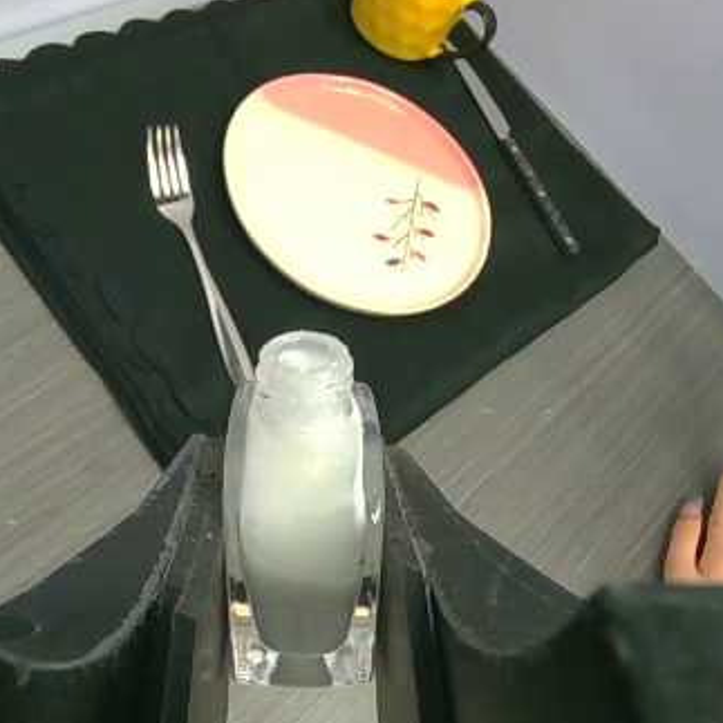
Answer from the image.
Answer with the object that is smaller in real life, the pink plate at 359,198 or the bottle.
The bottle.
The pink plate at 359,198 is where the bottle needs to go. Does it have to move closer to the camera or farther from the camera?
Farther.
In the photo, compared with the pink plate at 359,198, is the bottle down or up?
Down.
